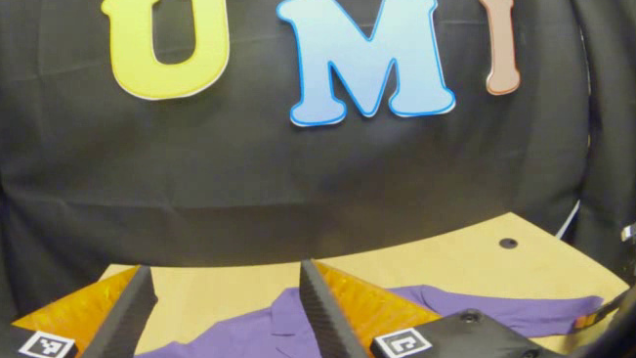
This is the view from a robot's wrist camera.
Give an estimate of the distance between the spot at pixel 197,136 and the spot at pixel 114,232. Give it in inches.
about 15.2 inches
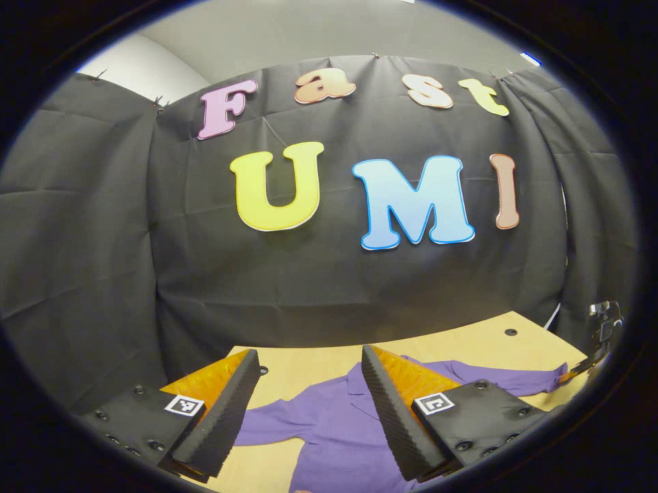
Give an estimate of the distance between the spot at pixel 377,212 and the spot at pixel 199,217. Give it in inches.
about 25.9 inches
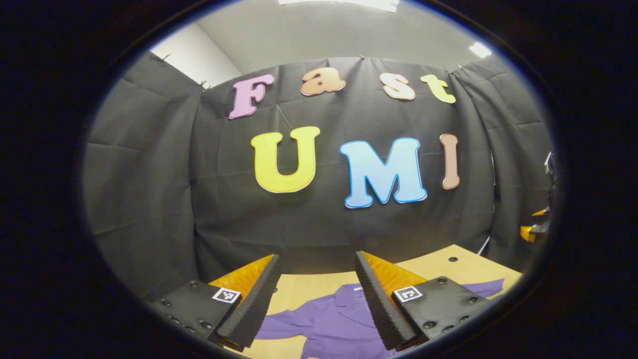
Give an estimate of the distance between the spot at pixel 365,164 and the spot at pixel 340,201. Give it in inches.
about 8.3 inches
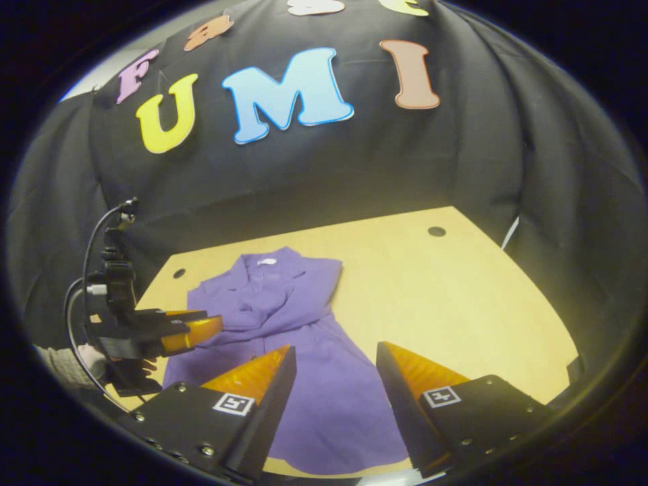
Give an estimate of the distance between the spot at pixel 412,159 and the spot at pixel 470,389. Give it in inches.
about 28.5 inches
